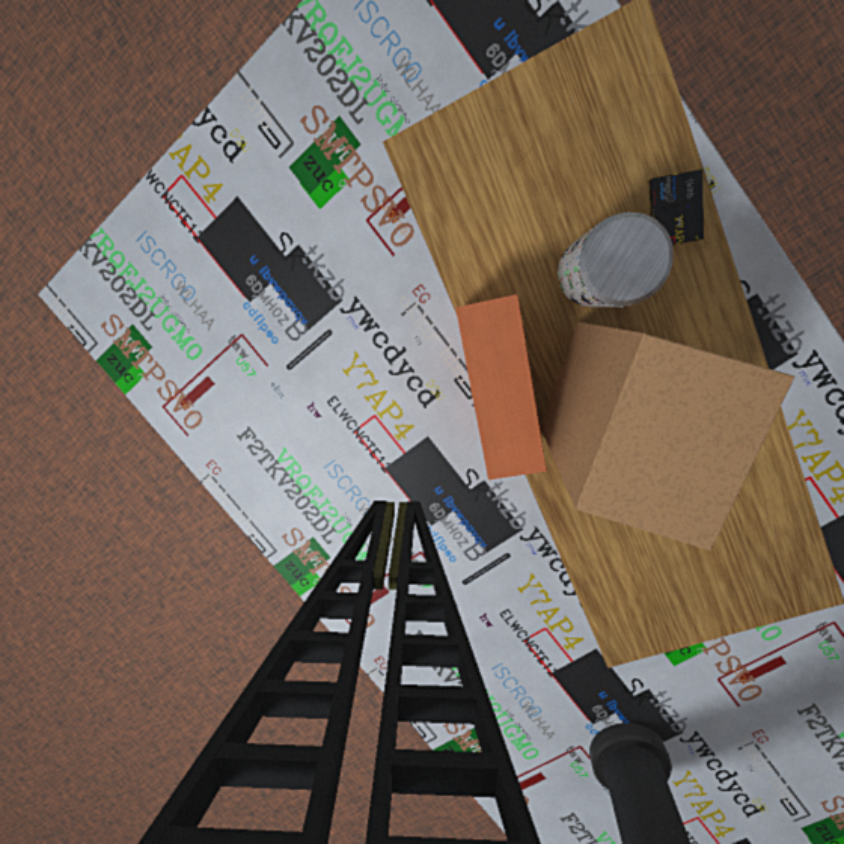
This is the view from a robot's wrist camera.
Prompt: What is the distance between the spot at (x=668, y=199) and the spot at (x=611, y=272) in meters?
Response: 0.150

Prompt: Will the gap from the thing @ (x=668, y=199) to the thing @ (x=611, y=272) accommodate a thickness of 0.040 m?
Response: No.

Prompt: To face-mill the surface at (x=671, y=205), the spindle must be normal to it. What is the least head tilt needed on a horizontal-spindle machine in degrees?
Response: 90

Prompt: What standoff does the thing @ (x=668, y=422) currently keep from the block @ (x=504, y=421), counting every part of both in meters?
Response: 0.007

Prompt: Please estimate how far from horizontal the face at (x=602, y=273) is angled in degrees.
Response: 0

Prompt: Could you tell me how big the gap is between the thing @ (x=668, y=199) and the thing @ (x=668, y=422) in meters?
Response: 0.083

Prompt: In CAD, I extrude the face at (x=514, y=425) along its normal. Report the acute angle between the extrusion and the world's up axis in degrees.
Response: 0

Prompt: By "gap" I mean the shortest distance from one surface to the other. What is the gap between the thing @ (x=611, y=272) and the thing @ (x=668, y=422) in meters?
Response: 0.016

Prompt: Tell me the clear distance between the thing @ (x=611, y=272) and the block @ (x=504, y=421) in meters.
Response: 0.046

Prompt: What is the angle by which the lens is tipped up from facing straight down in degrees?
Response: 15

